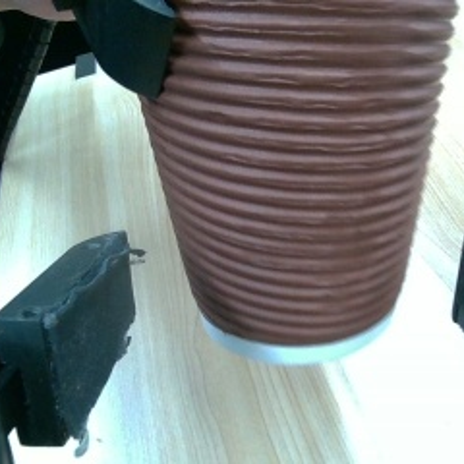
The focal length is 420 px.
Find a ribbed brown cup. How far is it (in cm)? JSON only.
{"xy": [290, 115], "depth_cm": 7.7}
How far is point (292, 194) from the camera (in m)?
0.084
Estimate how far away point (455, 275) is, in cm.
21.5
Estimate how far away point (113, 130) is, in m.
0.342
